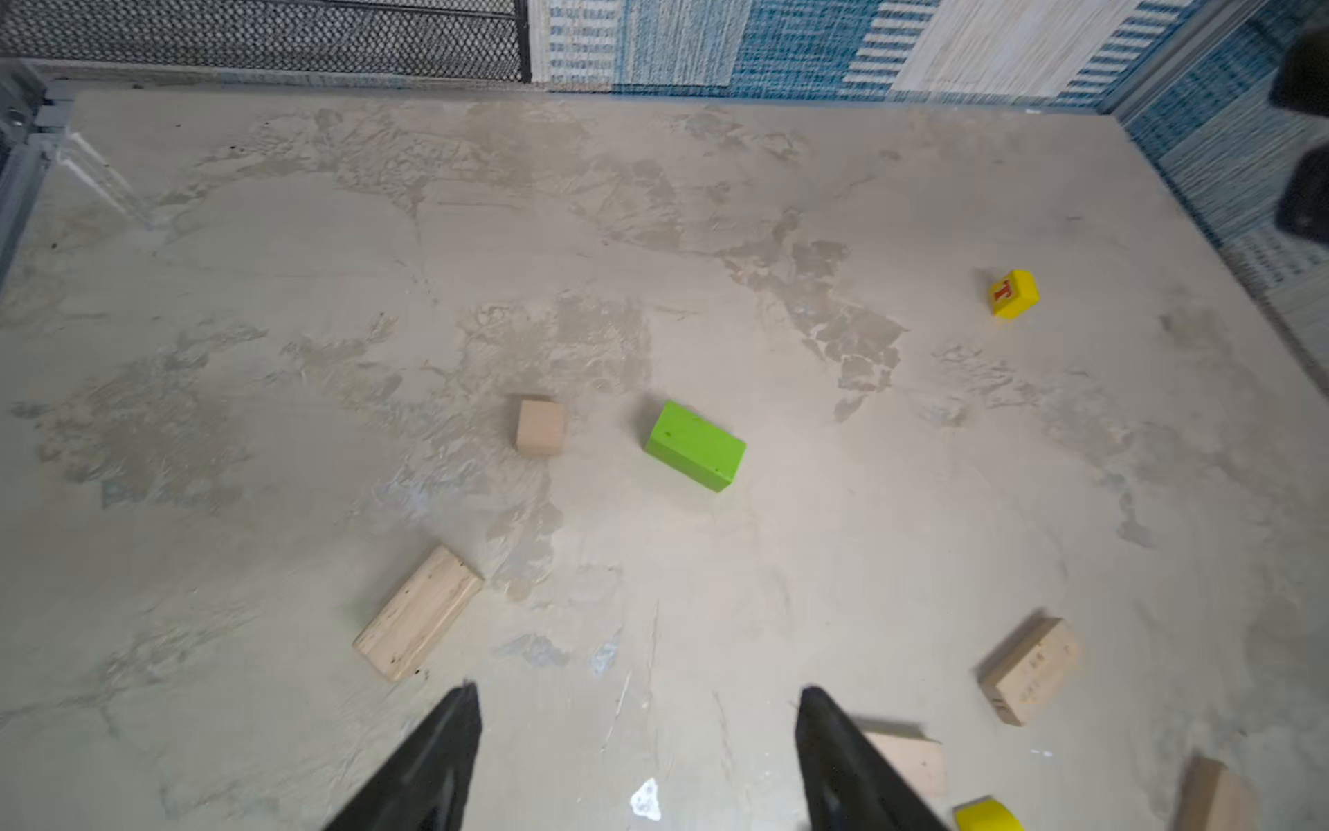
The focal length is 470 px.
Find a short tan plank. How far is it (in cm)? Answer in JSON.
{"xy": [426, 604], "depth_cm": 24.8}
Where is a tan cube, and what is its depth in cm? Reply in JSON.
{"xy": [542, 425], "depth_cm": 30.5}
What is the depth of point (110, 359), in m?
0.299
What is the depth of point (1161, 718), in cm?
31.4
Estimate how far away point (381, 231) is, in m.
0.366
